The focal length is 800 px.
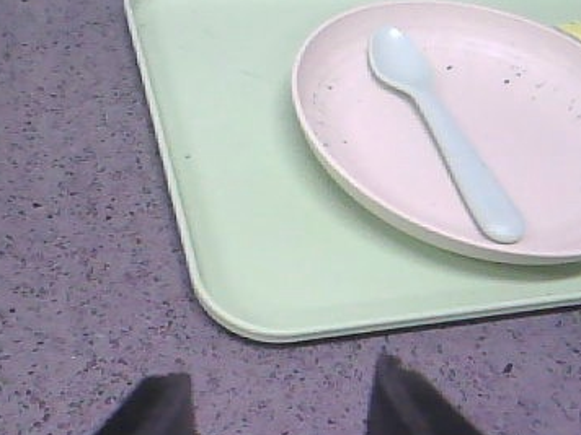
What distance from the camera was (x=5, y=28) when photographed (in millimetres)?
439

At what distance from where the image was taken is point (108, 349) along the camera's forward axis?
0.308 metres

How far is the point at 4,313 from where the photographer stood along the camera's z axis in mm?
311

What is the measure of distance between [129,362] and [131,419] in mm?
211

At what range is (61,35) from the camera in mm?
444

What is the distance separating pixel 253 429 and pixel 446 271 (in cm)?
12.1

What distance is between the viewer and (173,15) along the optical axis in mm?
471

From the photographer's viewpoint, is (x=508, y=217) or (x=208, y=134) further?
(x=208, y=134)

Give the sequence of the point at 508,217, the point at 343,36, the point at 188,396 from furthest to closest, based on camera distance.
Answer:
the point at 343,36
the point at 508,217
the point at 188,396

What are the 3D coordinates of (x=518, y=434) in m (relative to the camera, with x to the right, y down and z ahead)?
(0.089, 0.085, 0.313)

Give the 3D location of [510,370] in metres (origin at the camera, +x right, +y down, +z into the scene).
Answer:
(0.091, 0.064, 0.334)

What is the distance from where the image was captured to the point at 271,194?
38.1 cm

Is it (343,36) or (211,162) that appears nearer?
(211,162)

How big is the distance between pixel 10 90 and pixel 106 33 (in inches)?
2.84

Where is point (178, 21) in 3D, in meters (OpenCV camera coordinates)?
(-0.065, -0.114, 0.468)

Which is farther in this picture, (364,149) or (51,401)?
(364,149)

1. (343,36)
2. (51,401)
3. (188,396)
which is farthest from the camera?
(343,36)

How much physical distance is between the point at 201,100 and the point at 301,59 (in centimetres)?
5.6

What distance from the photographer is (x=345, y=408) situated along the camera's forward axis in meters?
0.308

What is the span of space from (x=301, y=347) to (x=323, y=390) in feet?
0.069

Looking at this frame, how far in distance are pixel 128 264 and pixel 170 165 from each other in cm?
5.3

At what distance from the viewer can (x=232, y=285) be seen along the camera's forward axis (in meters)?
0.337

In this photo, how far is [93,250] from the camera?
0.342 meters
